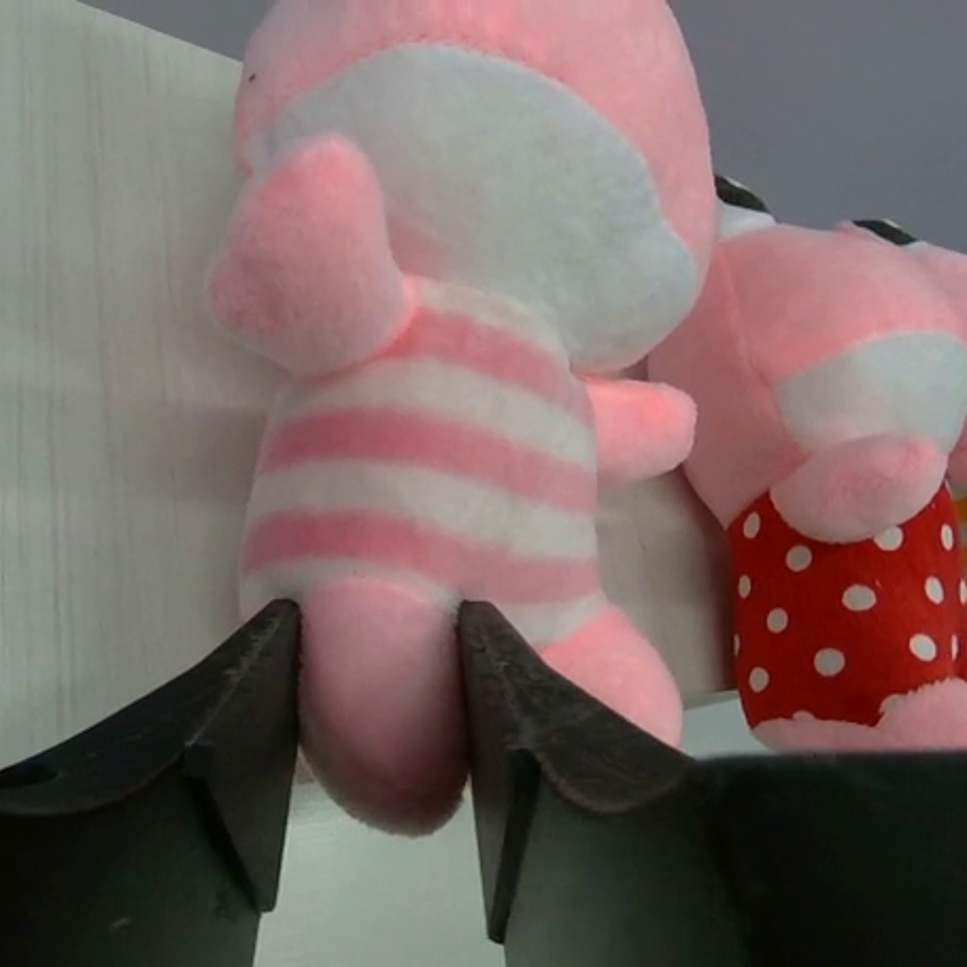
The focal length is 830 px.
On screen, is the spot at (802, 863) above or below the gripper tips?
Below.
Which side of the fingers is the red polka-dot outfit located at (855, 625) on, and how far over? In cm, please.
Right: 12.5 centimeters.
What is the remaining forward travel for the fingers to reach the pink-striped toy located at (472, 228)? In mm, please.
About 57 millimeters.
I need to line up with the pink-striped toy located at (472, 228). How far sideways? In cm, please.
Right: 1.7 centimeters.
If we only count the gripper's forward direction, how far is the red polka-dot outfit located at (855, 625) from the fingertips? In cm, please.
About 3.7 centimeters.
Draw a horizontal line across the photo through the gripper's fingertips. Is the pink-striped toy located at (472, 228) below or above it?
Above.
